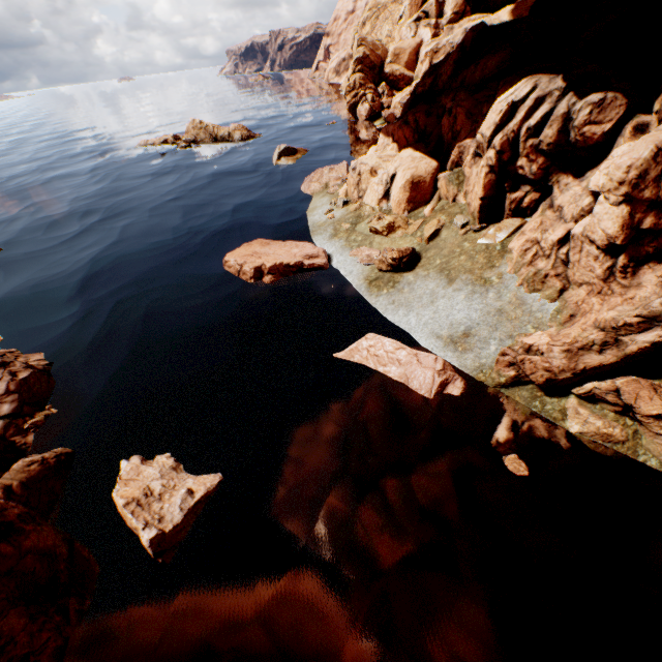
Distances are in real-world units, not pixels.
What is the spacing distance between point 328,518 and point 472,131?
47.1 ft

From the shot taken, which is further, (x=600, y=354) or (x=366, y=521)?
(x=600, y=354)

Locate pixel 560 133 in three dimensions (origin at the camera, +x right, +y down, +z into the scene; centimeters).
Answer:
(680, -585, 982)

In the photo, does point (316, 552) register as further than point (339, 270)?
No

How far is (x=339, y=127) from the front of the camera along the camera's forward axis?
1635 inches

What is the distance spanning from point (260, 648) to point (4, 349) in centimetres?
1491

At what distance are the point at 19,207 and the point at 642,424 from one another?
41719mm

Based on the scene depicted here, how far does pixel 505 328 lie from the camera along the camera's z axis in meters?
10.2

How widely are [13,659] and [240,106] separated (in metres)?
83.9

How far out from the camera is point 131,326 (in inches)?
541

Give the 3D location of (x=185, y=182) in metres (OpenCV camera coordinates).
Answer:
(-12.87, -13.14, 29.31)

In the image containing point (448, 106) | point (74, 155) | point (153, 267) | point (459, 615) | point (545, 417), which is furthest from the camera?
point (74, 155)

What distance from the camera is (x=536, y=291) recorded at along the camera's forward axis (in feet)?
33.5

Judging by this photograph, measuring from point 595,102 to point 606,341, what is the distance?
21.7ft

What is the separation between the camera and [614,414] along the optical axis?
8.21 m

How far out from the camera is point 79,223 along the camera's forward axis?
2380 cm

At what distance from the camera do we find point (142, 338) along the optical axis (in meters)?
13.0

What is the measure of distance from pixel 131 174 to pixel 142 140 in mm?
15982

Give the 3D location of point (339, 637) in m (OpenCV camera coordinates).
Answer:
(0.16, 5.51, 5.94)

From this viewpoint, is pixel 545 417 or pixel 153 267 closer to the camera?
pixel 545 417

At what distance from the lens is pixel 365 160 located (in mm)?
17922

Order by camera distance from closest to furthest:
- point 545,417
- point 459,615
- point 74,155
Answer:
point 459,615
point 545,417
point 74,155

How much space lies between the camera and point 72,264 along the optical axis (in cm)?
1872
